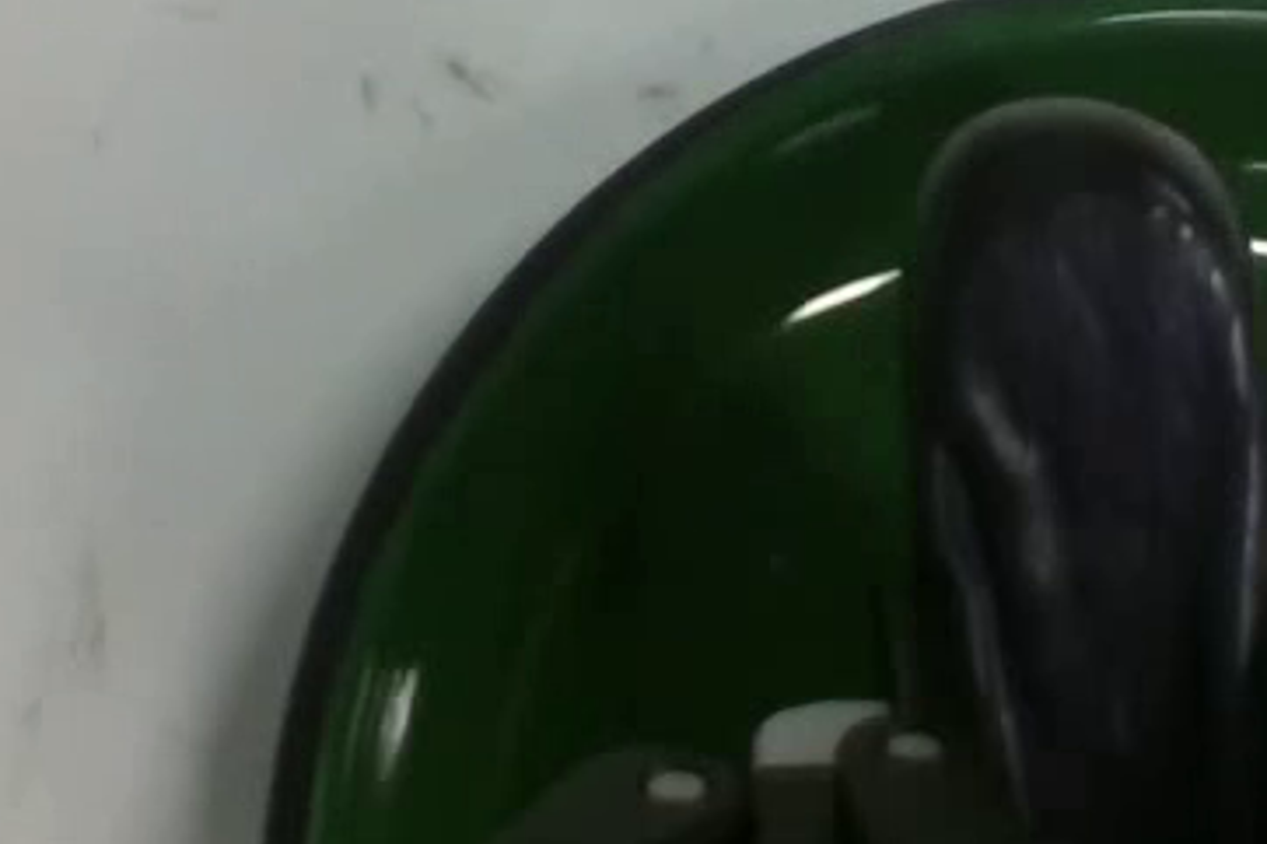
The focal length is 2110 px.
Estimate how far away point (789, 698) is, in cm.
26.5
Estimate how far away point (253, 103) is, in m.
0.288
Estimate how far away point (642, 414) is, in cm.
26.6
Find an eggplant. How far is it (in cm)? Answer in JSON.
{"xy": [1079, 358], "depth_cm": 17.2}
